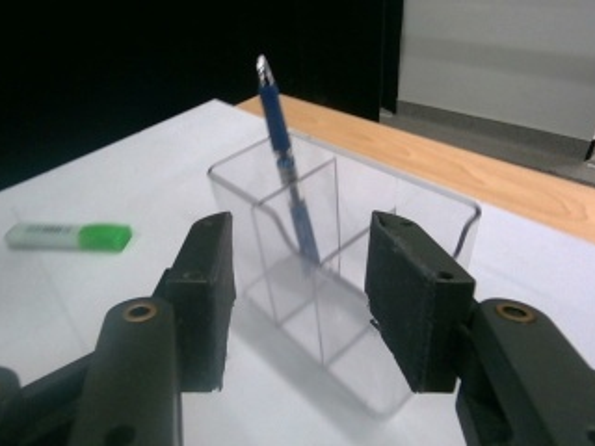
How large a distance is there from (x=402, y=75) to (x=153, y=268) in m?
1.767

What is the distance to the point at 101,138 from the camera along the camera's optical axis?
3.903 feet

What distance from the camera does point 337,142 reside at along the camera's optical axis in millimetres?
481

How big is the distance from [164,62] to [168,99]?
0.115 meters

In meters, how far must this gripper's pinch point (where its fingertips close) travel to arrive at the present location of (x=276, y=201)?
0.099

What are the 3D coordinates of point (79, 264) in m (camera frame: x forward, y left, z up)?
(0.323, 0.182, -0.035)

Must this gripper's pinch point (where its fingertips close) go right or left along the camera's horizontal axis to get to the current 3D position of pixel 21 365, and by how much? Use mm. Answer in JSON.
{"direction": "left", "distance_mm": 182}

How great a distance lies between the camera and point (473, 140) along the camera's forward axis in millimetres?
1678

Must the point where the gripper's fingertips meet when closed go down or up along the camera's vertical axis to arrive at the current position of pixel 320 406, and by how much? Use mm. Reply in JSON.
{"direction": "down", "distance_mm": 91}

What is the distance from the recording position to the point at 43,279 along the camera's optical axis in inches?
12.35

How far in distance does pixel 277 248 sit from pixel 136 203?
244 millimetres

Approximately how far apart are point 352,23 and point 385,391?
139.8cm

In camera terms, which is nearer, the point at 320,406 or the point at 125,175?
the point at 320,406

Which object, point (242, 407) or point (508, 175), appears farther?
point (508, 175)

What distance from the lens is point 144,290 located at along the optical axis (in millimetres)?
294

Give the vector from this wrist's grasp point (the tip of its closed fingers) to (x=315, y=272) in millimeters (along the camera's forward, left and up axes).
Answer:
(67, -8, -15)

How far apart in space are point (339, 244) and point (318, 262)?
3.14 inches

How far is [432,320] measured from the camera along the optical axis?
0.076m

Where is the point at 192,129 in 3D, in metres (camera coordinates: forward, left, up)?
(0.507, 0.134, 0.120)

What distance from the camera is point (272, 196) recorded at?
207 mm

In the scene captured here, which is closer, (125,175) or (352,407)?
(352,407)

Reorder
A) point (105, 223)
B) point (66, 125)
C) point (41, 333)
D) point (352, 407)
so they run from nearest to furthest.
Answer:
point (352, 407) < point (41, 333) < point (105, 223) < point (66, 125)

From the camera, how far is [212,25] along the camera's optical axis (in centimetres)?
128.2

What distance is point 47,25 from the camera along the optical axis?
976mm

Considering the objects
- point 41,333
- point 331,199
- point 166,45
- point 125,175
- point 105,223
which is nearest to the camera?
point 331,199

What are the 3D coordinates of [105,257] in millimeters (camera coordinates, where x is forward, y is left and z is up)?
(329, 162, -29)

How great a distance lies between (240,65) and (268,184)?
128.4 cm
